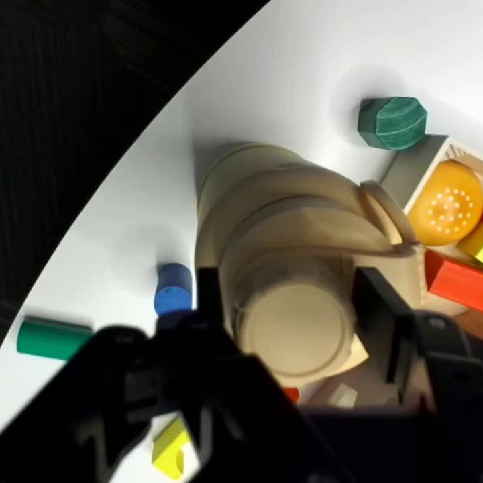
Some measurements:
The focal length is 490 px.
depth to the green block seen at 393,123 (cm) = 36.2
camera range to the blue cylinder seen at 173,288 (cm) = 37.4
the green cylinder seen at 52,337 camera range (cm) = 42.2
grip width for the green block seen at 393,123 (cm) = 5.0
